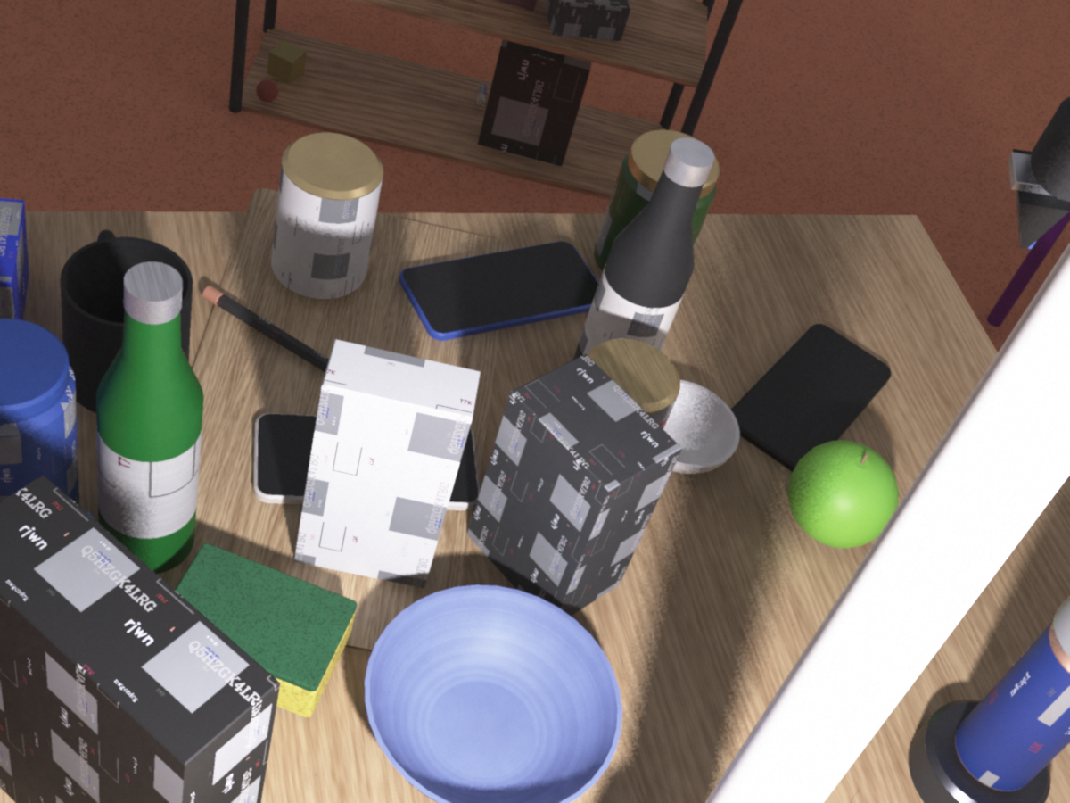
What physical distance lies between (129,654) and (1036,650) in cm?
51.2

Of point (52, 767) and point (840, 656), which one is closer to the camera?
point (840, 656)

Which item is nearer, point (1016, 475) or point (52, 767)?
point (1016, 475)

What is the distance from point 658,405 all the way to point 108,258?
389mm

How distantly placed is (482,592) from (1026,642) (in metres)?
0.412

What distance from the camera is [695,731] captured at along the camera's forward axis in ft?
2.974

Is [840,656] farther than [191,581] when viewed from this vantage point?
No

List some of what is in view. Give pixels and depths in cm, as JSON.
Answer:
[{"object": "bottle", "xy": [150, 426], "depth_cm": 78.8}]

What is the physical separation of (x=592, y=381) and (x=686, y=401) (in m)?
0.221

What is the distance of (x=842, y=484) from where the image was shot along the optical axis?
0.986 m

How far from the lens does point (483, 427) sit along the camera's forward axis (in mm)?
1035

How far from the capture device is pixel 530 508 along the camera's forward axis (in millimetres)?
893

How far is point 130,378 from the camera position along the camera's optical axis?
77.5 cm

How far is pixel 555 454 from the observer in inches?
33.39

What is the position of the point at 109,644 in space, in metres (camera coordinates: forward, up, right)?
(0.616, -0.106, -0.187)

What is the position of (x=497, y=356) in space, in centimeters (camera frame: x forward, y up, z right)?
(109.0, 3.5, -2.9)

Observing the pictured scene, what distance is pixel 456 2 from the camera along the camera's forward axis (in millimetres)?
2335

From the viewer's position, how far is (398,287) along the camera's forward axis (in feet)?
3.651
